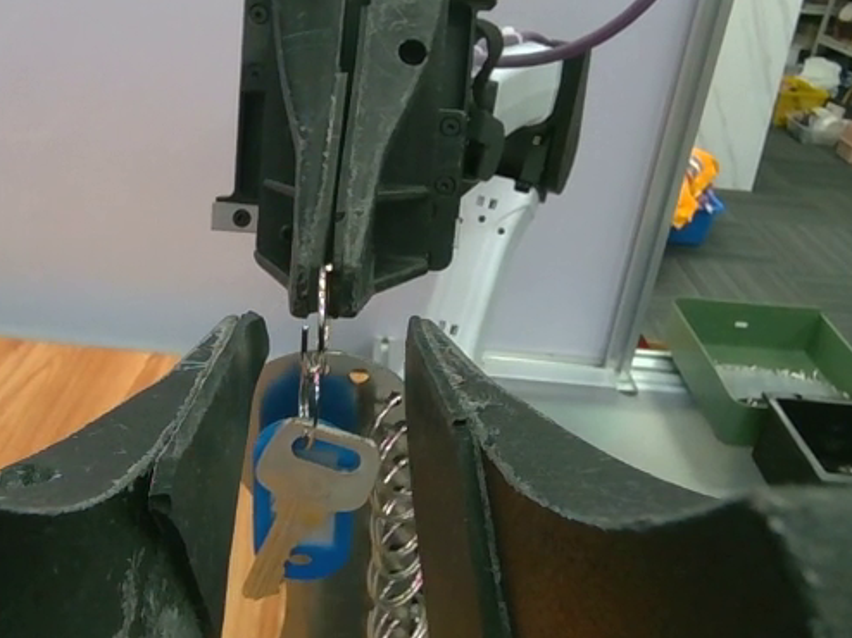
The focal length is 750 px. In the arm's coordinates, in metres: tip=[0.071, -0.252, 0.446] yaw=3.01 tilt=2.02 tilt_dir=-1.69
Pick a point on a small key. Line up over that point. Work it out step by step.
Small key: at (316, 492)
Going straight down, the gripper lands at: (324, 363)
Error right in the image ≈ -0.001 m
Error up in the image ≈ -0.015 m
Image right, in the arm's axes = (cos(yaw), sin(yaw)) = (cos(3.01), sin(3.01)) = (-0.991, 0.131)
Image up, in the arm's axes = (-sin(yaw), cos(yaw)) = (-0.131, -0.991)
Move = error right * image right + error up * image up = -0.001 * (-0.991, 0.131) + (-0.015) * (-0.131, -0.991) = (0.003, 0.015) m
Goal = tip + move = (0.071, -0.252) + (0.003, 0.015) = (0.074, -0.237) m
Distance to move = sqrt(0.003^2 + 0.015^2) = 0.015 m
Lined up before the move (within 0.02 m)? 0.015 < 0.02, so yes
